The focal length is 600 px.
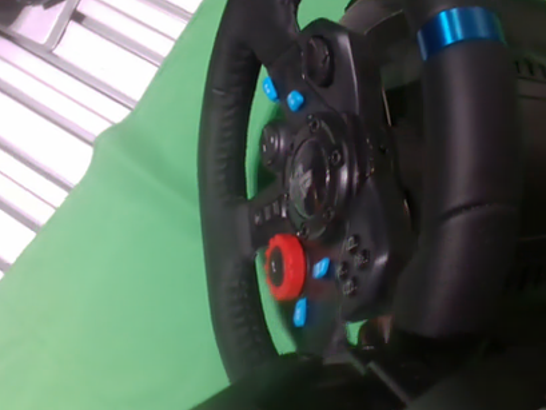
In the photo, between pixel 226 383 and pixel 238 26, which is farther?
pixel 226 383

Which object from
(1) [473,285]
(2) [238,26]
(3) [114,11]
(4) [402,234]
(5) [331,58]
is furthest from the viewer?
(3) [114,11]

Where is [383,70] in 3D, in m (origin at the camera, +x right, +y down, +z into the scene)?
(0.059, -0.072, 0.318)

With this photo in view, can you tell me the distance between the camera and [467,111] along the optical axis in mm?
186

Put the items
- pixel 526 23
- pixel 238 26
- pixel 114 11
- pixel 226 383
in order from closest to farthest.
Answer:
pixel 526 23 → pixel 238 26 → pixel 226 383 → pixel 114 11

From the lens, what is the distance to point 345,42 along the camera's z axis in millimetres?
289

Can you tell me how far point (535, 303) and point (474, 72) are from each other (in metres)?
0.176

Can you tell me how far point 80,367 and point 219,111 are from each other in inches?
10.38

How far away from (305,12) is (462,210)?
0.352 metres

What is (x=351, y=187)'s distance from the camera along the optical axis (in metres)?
0.281

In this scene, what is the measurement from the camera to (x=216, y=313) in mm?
391

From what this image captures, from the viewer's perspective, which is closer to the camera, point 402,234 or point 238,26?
point 402,234

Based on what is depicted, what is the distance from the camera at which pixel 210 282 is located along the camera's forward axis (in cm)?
40.2

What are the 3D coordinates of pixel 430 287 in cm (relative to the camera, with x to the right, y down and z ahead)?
(4.8, 2.5, 18.1)

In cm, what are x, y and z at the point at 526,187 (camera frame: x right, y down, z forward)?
(13.1, -0.9, 30.2)

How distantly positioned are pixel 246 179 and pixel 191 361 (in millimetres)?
171

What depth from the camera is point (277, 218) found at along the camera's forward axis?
355mm

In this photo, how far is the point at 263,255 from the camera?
38.0 centimetres

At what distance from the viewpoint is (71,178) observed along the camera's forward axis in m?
0.553

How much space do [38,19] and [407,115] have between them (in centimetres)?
40.1

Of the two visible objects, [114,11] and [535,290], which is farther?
[114,11]

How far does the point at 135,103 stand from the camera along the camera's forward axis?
0.542 metres

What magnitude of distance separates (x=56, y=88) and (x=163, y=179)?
14.1 cm
